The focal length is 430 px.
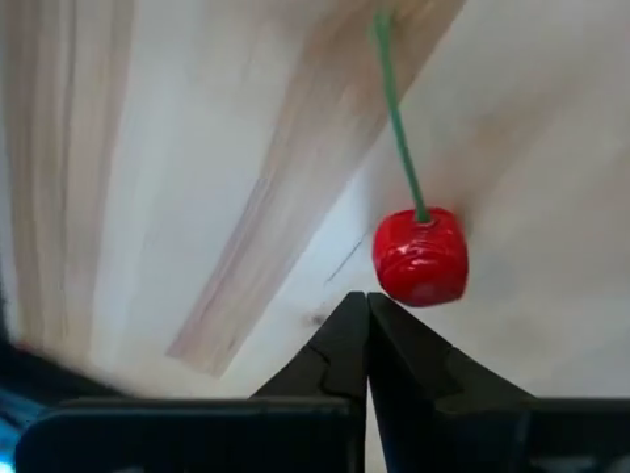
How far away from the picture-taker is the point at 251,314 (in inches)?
5.69

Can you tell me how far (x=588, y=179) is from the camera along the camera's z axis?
0.091 m

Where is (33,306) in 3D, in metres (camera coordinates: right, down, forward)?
(-0.113, 0.028, 0.174)

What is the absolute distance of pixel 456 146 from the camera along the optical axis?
0.306 feet

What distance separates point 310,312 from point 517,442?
0.334 ft

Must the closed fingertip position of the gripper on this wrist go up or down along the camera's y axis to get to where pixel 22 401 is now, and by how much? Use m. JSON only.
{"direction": "down", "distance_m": 0.054}

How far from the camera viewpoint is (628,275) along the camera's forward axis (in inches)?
4.07

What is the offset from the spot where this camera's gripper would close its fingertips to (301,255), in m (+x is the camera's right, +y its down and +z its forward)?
(-0.019, -0.015, 0.013)

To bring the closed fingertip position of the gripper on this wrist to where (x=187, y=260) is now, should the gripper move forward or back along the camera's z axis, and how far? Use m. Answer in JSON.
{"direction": "forward", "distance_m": 0.025}

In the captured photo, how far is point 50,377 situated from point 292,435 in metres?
0.211

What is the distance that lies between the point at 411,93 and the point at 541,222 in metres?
0.045

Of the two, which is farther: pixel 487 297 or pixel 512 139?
pixel 487 297

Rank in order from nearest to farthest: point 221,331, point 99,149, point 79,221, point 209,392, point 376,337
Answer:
point 376,337 → point 99,149 → point 79,221 → point 221,331 → point 209,392

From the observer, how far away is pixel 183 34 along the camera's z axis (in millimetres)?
91

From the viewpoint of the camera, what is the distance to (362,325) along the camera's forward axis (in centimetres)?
8.4

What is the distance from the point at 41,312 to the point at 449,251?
16.5cm

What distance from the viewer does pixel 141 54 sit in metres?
0.096

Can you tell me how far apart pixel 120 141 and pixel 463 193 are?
0.087m

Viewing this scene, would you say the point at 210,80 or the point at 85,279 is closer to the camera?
the point at 210,80

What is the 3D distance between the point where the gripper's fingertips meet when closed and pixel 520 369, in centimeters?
6.1

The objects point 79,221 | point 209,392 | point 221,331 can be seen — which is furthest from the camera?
point 209,392

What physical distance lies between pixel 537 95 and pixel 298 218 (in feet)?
0.204

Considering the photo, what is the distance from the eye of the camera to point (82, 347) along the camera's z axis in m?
0.187

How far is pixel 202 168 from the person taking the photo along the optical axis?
4.34 inches

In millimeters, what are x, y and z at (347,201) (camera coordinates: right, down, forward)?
(8, -9, 106)

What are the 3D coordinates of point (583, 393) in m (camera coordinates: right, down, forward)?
(0.088, 0.051, 0.133)
